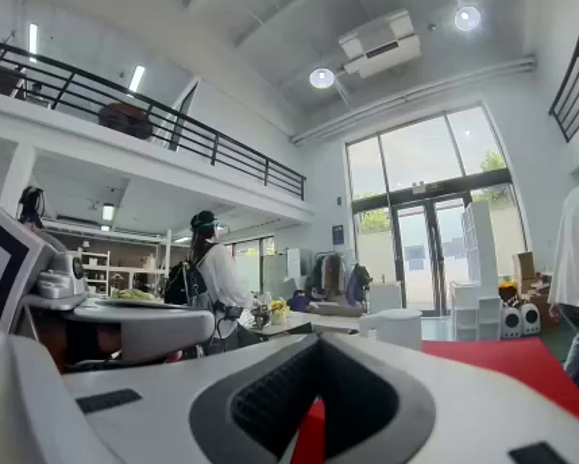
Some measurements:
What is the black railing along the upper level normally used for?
It keeps people from falling off the edge of the upper floor.
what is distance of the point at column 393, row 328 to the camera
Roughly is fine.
about 0.5 meters
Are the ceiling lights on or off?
The ceiling lights are on.
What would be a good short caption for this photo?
Low view of a high-ceilinged workspace with a balcony
